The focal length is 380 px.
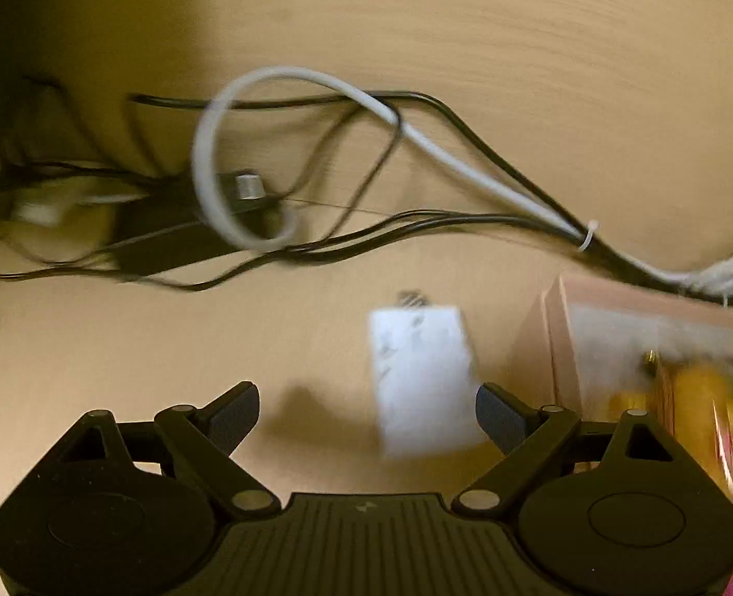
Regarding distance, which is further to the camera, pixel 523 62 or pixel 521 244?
pixel 521 244

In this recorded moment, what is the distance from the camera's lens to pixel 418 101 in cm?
20.5

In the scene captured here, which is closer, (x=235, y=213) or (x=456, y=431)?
(x=456, y=431)

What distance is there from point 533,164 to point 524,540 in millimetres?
222

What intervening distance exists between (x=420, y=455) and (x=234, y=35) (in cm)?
25.7

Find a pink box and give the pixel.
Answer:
[645,330]

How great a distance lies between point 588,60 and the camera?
15.8 centimetres

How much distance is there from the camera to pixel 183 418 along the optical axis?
0.08m

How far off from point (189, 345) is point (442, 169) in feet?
0.61

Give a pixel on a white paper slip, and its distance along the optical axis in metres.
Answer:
(420, 379), 0.172 metres

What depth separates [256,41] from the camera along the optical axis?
0.633ft

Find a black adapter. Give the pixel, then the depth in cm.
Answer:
(174, 237), 21.0 cm

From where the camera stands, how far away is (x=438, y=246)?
0.763ft

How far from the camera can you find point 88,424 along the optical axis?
0.07 metres

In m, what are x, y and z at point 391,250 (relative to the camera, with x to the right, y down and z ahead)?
(0.015, -0.028, 0.227)

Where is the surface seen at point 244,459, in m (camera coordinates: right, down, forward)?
(-0.050, 0.067, 0.142)

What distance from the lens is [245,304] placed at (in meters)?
0.19

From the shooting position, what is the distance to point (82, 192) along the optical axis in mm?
253

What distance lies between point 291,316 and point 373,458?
82 mm

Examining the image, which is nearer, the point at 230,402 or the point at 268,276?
the point at 230,402
